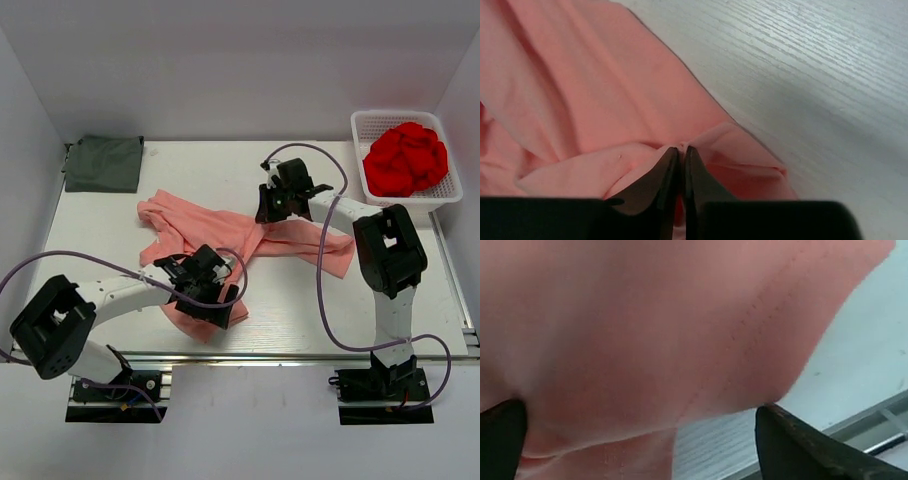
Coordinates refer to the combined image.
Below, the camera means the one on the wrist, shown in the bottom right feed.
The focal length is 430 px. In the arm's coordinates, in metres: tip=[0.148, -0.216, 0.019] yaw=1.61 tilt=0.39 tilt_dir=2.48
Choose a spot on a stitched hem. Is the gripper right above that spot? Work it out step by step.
Stitched hem: at (769, 316)
Going straight down, the gripper lands at: (636, 407)
Error right in the image ≈ 0.047 m
Error up in the image ≈ 0.029 m
Image right, in the arm's axes = (cos(yaw), sin(yaw)) = (cos(1.61), sin(1.61)) = (-0.039, 0.999)
Image up, in the arm's axes = (-sin(yaw), cos(yaw)) = (-0.999, -0.039)
Move = error right × image right + error up × image up = 0.047 × (-0.039, 0.999) + 0.029 × (-0.999, -0.039) = (-0.031, 0.046) m
Goal = tip + move = (0.148, -0.216) + (-0.031, 0.046) = (0.117, -0.170) m
Distance to move = √((-0.031)² + 0.046²) = 0.055 m
Lined up (within 0.02 m)? 0.055 ≥ 0.02, so no
